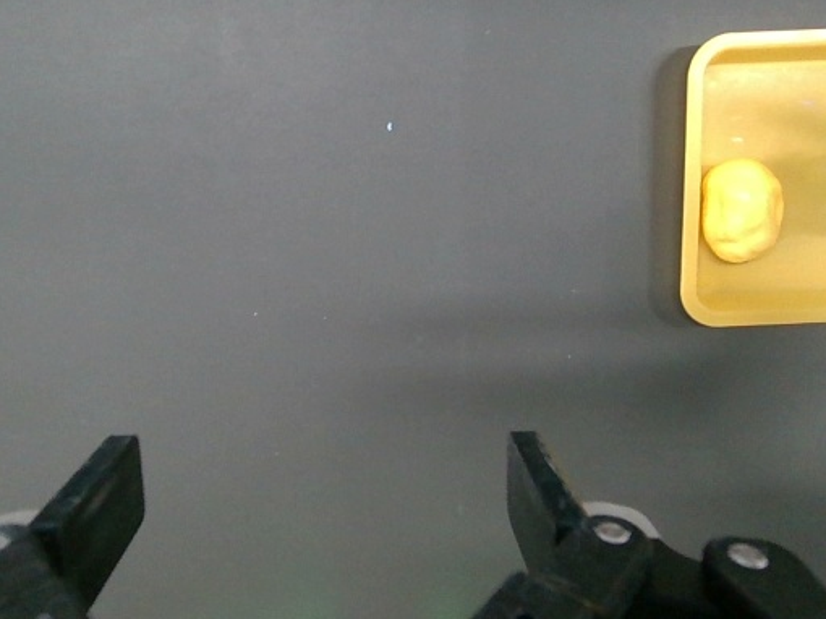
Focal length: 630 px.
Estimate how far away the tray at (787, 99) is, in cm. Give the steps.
Physical size ≈ 26.3 cm
Edges: (779, 31), (779, 323)
Apparent size = 323 - 31 = 292 px
Distance from the camera = focal length · physical size / apparent size = 630 · 26.3 / 292 = 56.7 cm
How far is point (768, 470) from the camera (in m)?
0.630
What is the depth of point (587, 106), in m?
0.578
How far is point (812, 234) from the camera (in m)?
0.591
